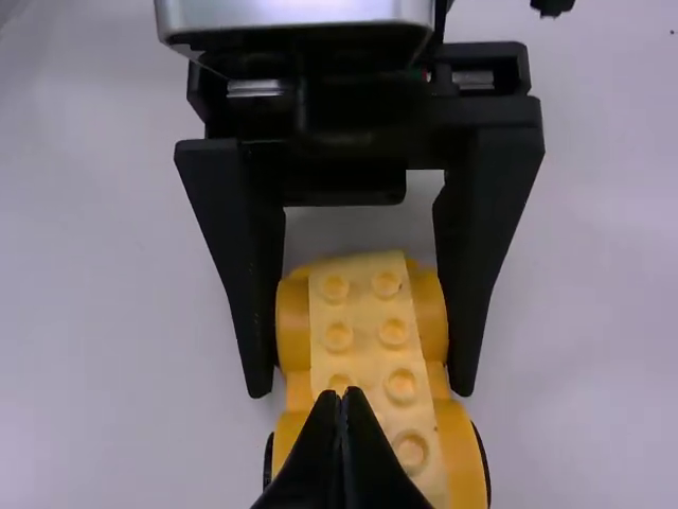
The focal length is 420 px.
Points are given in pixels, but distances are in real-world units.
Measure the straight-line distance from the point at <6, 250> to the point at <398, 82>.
Approx. 18.9 centimeters.
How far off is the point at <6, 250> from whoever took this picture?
Approx. 18.7 centimeters.
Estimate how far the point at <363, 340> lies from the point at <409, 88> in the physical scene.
Approx. 7.1 centimeters.
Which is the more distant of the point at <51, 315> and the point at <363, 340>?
The point at <51, 315>.
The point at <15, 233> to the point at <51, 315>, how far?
Approx. 5.5 centimeters.
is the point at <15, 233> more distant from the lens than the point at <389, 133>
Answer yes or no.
Yes.
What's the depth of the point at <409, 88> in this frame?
Approx. 11.2 centimeters.
